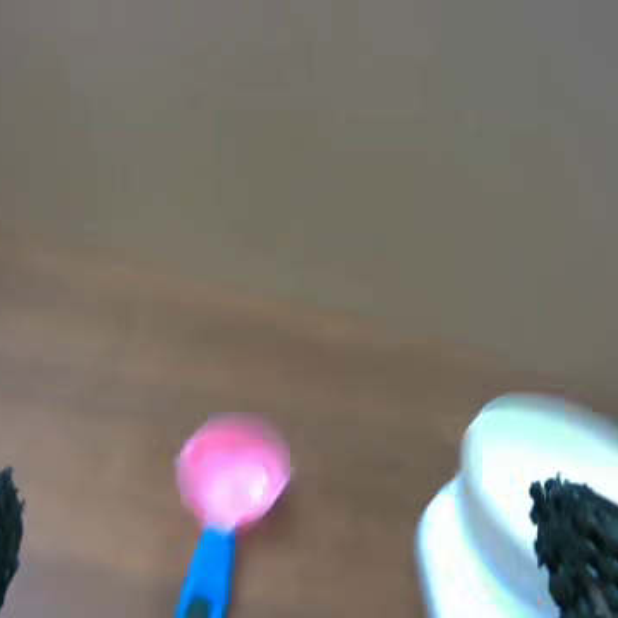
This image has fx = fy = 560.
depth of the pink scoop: 0.43 m
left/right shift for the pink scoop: 0.04 m to the left
